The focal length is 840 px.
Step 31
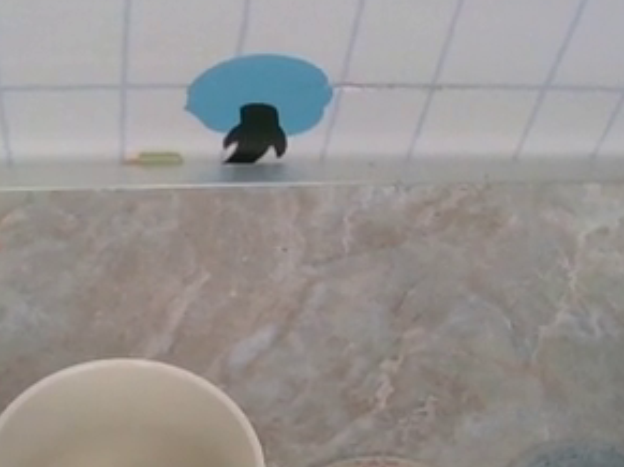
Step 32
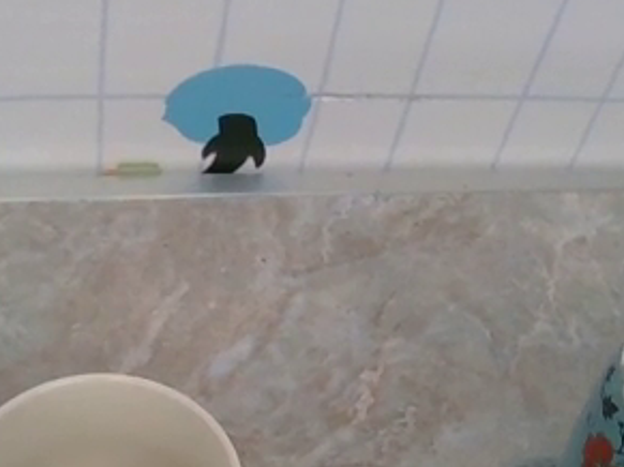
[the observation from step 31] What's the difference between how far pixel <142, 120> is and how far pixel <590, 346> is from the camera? 6.9 centimeters
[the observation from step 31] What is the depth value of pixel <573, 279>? 49.5 centimeters
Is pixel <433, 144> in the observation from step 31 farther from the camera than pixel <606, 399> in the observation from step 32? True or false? True
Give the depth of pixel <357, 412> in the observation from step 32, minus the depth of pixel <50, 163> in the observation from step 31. -11.7 centimeters
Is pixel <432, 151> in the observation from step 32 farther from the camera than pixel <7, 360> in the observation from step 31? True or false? True
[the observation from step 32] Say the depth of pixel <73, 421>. 25.5 centimeters
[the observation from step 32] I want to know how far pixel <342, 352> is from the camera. 43.1 centimeters
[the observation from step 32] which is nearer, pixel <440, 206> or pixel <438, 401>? Pixel <438, 401>
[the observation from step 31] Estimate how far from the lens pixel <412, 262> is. 48.4 centimeters
